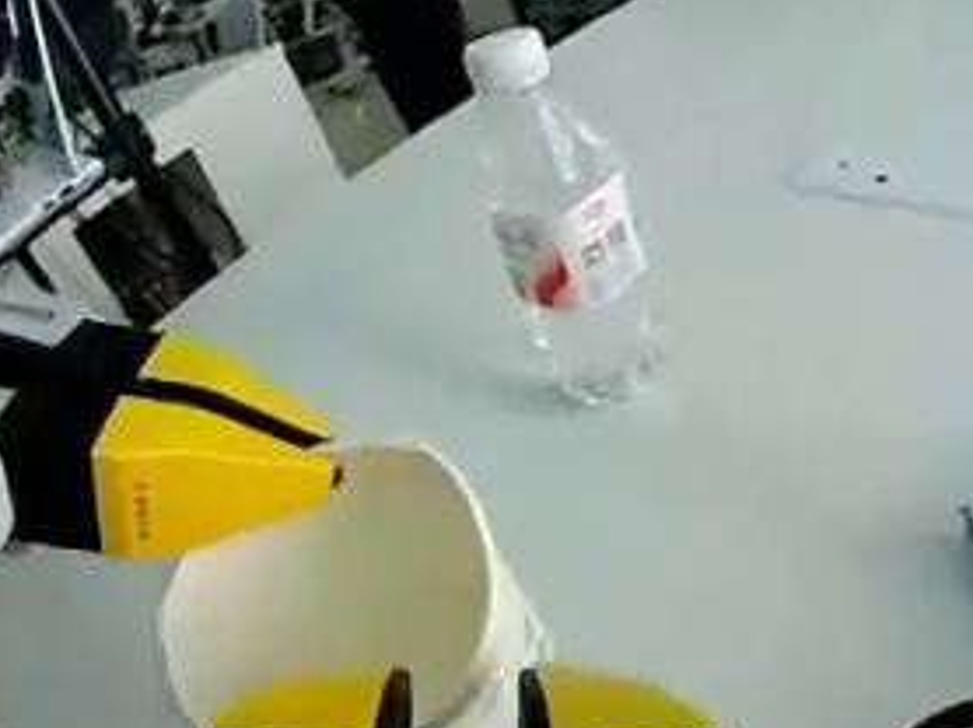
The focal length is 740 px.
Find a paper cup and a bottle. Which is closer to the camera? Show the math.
Paper cup: at (250, 596), depth ≈ 14.6 cm
Bottle: at (568, 239), depth ≈ 31.1 cm
Depths: 14.6 < 31.1
Closer to the camera: paper cup
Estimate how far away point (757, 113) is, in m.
0.564
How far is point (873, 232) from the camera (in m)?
0.388
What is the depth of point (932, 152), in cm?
42.6
